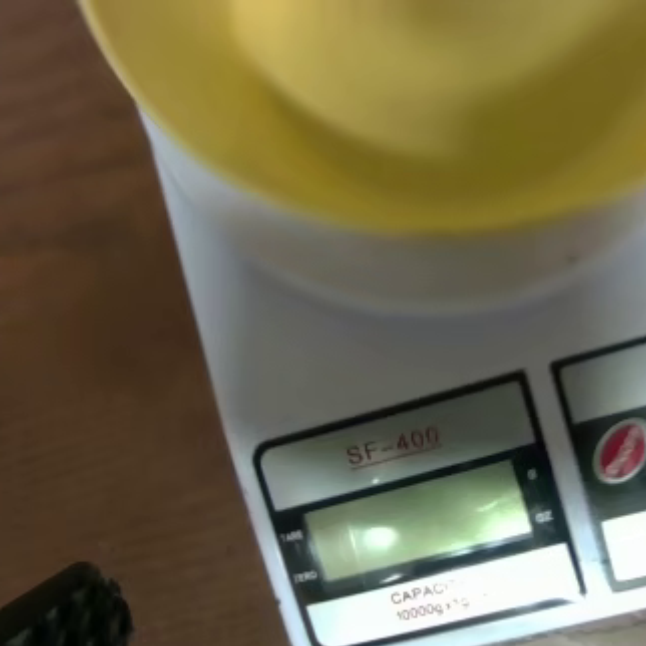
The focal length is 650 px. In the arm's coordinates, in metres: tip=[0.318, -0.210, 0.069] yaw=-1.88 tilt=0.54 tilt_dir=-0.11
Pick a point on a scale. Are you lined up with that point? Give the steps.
Scale: pixel (550, 452)
Where the gripper would land: (418, 524)
Error right in the image ≈ 0.030 m
Error up in the image ≈ 0.018 m
Image right, in the arm's axes = (cos(yaw), sin(yaw)) = (cos(-1.88), sin(-1.88)) = (-0.304, -0.953)
Image up, in the arm's axes = (-sin(yaw), cos(yaw)) = (0.953, -0.304)
Move = error right * image right + error up * image up = 0.030 * (-0.304, -0.953) + 0.018 * (0.953, -0.304) = (0.008, -0.034) m
Goal = tip + move = (0.318, -0.210) + (0.008, -0.034) = (0.326, -0.244) m
Length of the move = sqrt(0.008^2 + (-0.034)^2) = 0.035 m
Lined up (within 0.02 m)? 0.035 >= 0.02, so no
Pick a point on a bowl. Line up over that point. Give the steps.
Bowl: pixel (446, 121)
Where the gripper would land: (418, 524)
Error right in the image ≈ 0.007 m
Error up in the image ≈ 0.086 m
Image right, in the arm's axes = (cos(yaw), sin(yaw)) = (cos(-1.88), sin(-1.88)) = (-0.304, -0.953)
Image up, in the arm's axes = (-sin(yaw), cos(yaw)) = (0.953, -0.304)
Move = error right * image right + error up * image up = 0.007 * (-0.304, -0.953) + 0.086 * (0.953, -0.304) = (0.080, -0.033) m
Goal = tip + move = (0.318, -0.210) + (0.080, -0.033) = (0.398, -0.243) m
Length of the move = sqrt(0.080^2 + (-0.033)^2) = 0.087 m
Lined up to begin with (within 0.02 m)? 0.087 >= 0.02, so no
